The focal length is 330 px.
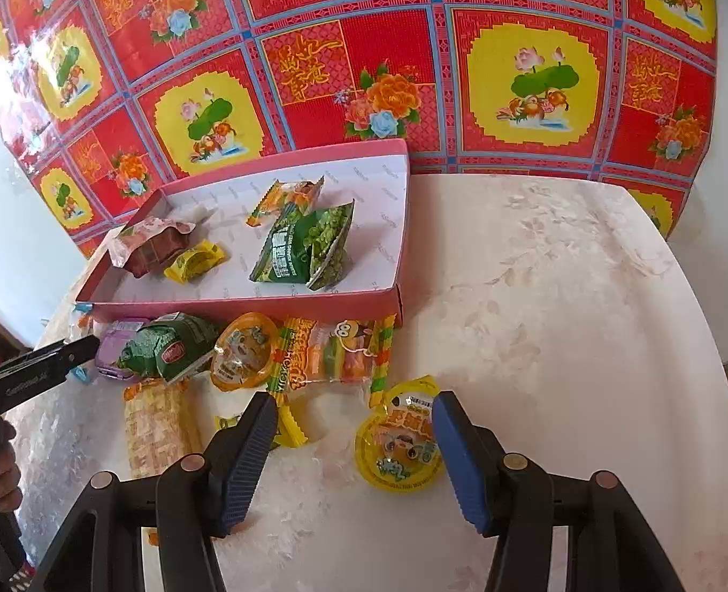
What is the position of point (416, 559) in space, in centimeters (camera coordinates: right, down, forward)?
(2.2, 10.6, 10.0)

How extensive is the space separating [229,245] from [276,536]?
0.712 feet

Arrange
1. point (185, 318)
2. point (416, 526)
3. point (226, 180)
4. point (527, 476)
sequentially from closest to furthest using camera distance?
point (527, 476) < point (416, 526) < point (185, 318) < point (226, 180)

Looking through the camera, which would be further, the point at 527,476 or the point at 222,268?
the point at 222,268

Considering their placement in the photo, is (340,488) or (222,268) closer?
(340,488)

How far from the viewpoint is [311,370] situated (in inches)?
5.65

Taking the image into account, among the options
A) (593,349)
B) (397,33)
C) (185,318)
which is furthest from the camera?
(397,33)

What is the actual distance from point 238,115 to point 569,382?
32.0cm

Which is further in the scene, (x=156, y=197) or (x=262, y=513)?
(x=156, y=197)

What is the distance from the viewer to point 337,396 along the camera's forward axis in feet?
0.51

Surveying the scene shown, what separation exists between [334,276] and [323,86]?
165mm

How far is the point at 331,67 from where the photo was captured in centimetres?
21.6

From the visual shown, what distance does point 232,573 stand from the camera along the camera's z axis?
0.332 ft

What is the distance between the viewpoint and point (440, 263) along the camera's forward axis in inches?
8.03

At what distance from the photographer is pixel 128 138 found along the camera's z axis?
26.1 centimetres

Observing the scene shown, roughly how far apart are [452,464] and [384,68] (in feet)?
0.86

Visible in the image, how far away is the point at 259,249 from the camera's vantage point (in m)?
0.24

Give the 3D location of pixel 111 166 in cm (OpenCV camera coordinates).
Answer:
(-30.1, -16.1, 28.6)

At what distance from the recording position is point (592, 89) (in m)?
0.18

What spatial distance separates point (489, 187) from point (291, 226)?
6.39 inches

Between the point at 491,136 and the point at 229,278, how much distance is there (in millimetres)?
243

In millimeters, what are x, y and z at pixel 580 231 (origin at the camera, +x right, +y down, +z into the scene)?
(154, -48, 194)

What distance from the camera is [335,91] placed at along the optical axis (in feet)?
0.77
